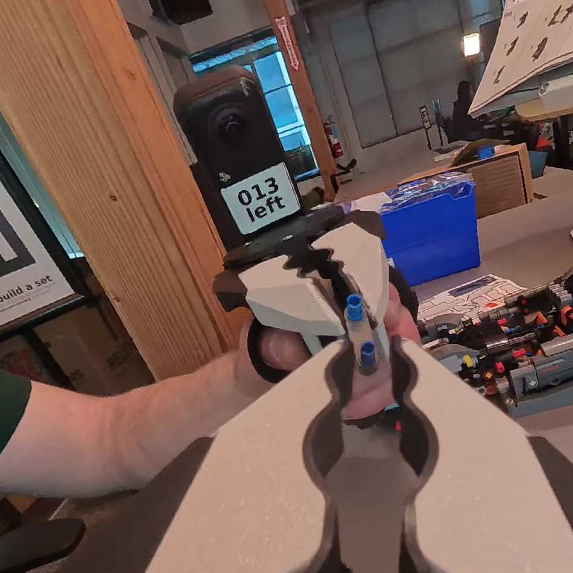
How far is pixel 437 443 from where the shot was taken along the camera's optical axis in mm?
85

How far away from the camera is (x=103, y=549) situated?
0.071 meters

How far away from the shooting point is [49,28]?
2.664 ft

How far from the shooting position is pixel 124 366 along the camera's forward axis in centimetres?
325.4

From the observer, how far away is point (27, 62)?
32.59 inches

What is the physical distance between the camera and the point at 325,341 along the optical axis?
0.660 ft

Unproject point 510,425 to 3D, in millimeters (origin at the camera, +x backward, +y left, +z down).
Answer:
(-87, -45, 28)

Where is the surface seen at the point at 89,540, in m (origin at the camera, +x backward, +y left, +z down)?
(-0.073, 0.029, 0.039)

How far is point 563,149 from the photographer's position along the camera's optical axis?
175.86 inches

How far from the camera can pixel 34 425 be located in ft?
1.514

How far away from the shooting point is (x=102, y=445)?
18.73 inches
